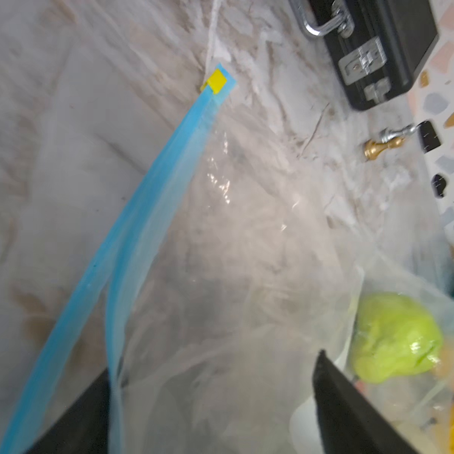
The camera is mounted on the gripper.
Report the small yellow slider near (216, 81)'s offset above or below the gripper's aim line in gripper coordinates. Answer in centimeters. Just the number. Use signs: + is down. -9.3
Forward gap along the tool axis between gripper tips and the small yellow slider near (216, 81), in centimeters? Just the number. 15.3
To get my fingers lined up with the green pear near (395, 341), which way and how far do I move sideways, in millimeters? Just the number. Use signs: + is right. 153
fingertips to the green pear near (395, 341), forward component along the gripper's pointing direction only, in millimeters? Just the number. 98
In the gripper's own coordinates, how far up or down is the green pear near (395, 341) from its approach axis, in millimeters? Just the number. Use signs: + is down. 99
